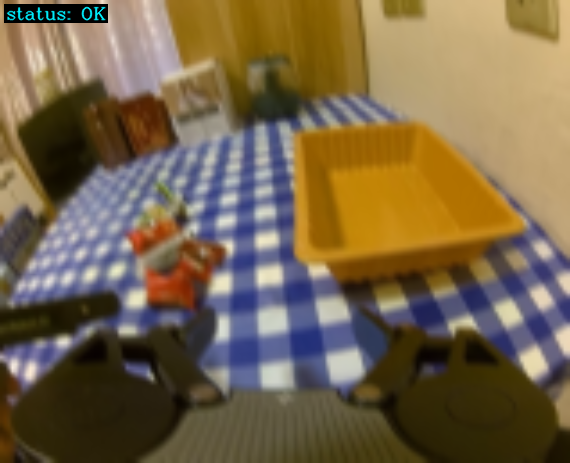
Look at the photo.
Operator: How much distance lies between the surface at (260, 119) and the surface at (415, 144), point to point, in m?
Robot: ~0.432 m
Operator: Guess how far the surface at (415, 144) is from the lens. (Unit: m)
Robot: ~0.390 m
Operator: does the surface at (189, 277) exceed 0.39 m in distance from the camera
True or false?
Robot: false
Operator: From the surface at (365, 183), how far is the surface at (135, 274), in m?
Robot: ~0.341 m
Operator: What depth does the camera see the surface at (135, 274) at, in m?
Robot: ~0.329 m
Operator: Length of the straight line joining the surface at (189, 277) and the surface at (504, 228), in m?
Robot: ~0.304 m
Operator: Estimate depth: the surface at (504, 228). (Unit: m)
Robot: ~0.188 m
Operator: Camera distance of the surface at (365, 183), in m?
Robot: ~0.388 m
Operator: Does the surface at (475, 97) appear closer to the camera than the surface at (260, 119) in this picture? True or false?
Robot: true
